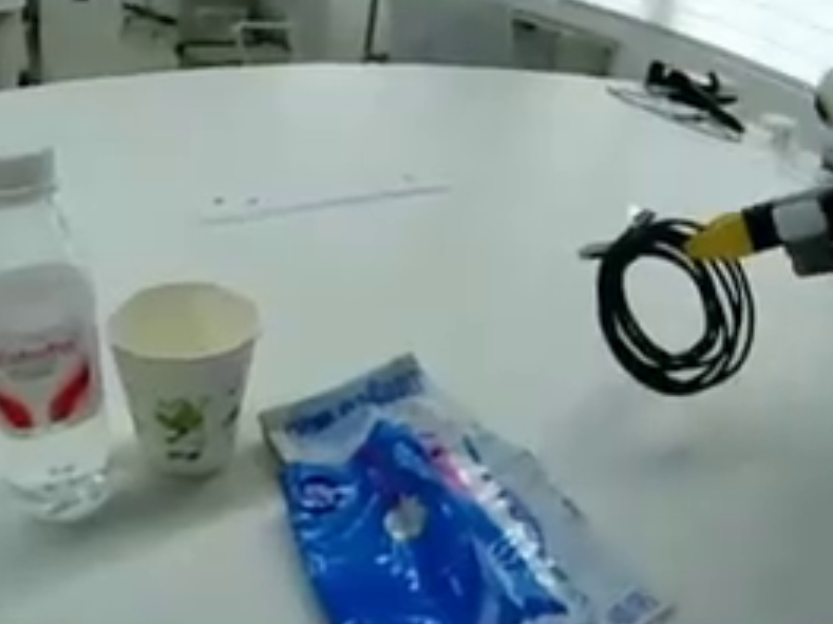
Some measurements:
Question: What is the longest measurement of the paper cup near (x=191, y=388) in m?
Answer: 0.095

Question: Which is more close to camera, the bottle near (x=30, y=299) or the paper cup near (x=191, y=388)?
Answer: bottle

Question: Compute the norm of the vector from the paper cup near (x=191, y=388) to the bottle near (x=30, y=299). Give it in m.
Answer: 0.088

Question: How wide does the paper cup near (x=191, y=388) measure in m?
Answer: 0.057

